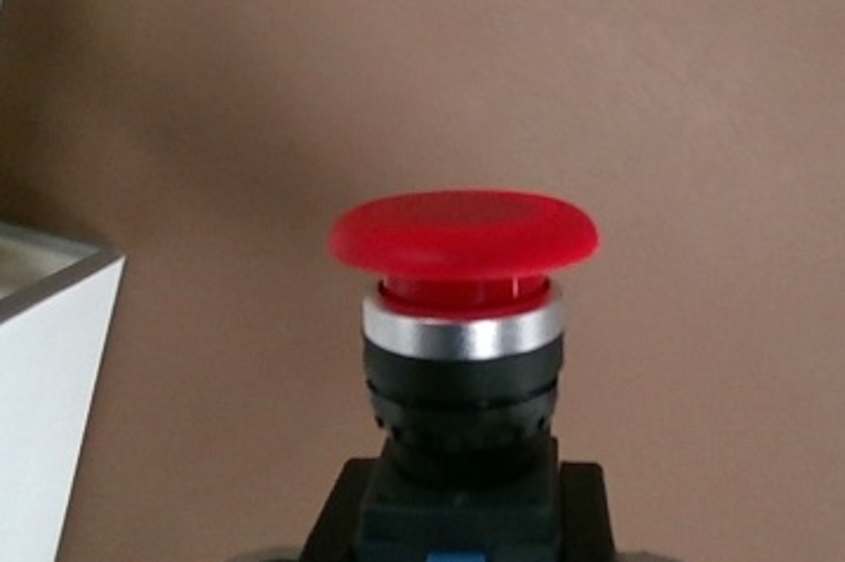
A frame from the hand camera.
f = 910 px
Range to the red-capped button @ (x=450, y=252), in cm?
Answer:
12.1 centimeters.
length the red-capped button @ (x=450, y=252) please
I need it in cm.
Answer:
3.6 centimeters.
